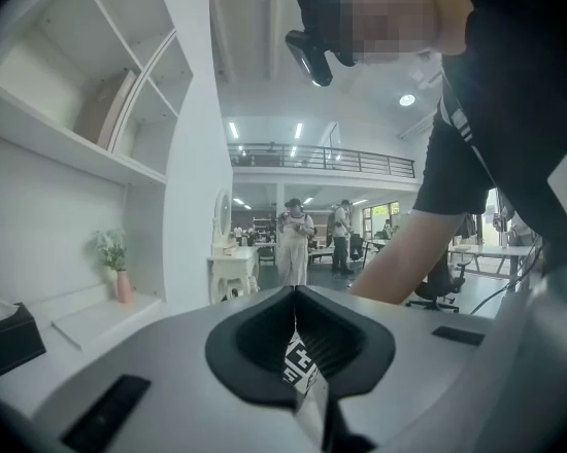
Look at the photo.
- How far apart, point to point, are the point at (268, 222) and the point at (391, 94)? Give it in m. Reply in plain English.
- About 6.76 m, straight-line.
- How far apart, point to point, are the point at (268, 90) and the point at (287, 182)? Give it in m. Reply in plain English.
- About 3.48 m, straight-line.
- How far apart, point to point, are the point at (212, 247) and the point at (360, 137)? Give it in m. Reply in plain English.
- About 6.12 m, straight-line.
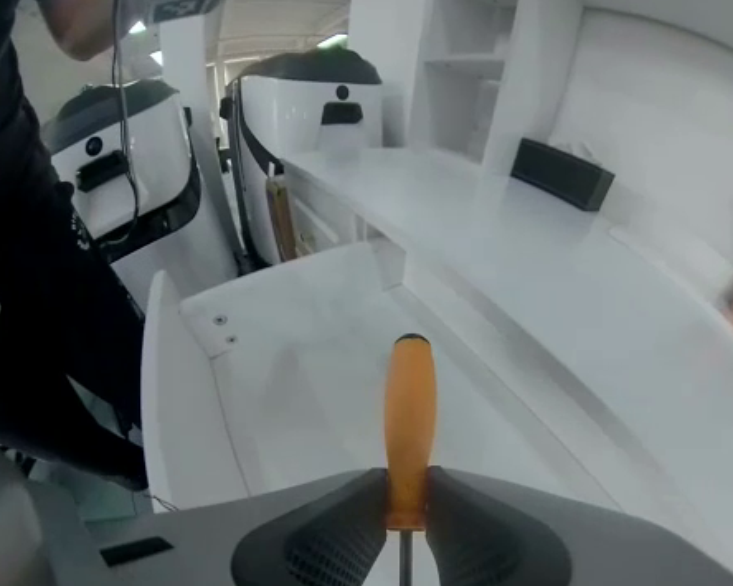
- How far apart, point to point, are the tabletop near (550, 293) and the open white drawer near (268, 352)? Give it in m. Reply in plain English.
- About 0.31 m, straight-line.
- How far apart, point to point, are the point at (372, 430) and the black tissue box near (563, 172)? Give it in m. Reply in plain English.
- About 0.63 m, straight-line.
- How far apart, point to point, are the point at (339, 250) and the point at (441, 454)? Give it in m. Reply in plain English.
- About 0.26 m, straight-line.
